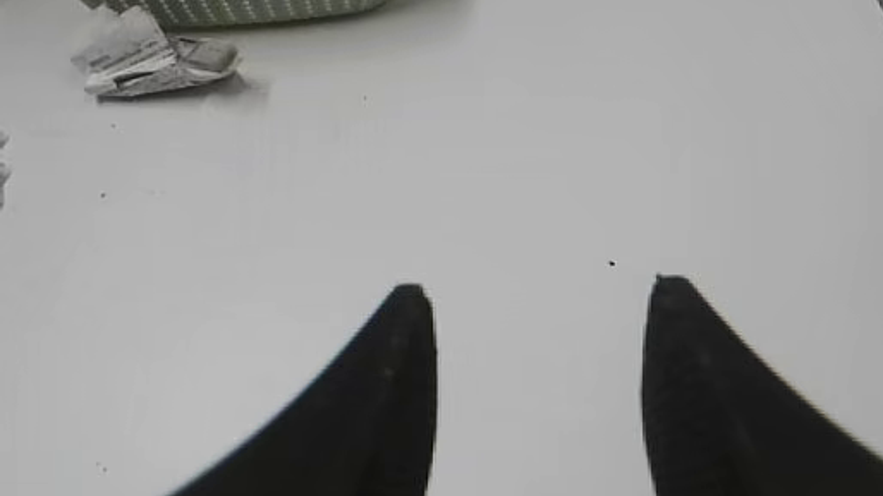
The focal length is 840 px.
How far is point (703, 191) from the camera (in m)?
0.415
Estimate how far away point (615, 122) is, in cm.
44.1
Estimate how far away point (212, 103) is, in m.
0.443
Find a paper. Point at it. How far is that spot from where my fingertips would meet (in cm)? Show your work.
Where the fingertips would meet: at (545, 347), depth ≈ 12.1 cm
Paper: at (127, 60), depth ≈ 43.9 cm
Ahead = object depth − fingertip depth = 43.9 − 12.1 = 31.8 cm
Right of the fingertips ≈ -21.9 cm
Down from the fingertips ≈ -8.2 cm
Straight-line distance = √(ahead² + right² + down²) = √(31.8² + (-21.9)² + (-8.2)²) = 39.5 cm
